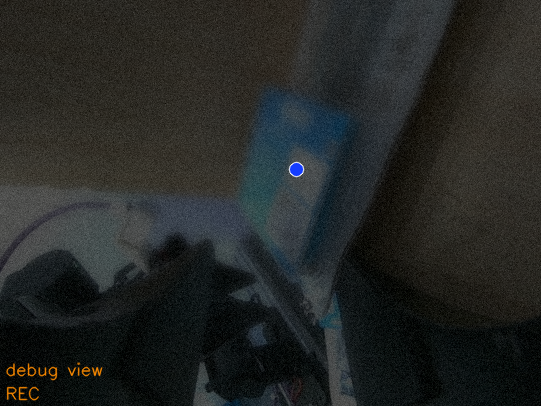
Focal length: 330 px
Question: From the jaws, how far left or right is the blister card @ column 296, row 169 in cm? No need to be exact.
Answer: Right by 1 centimetre.

